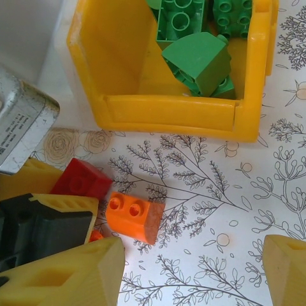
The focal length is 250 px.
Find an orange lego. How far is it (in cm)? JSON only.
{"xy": [132, 216], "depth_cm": 16.6}
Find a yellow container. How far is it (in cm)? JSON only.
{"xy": [169, 118], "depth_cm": 16.9}
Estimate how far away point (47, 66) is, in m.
0.261
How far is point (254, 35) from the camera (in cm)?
12.3
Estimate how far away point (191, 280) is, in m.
0.176
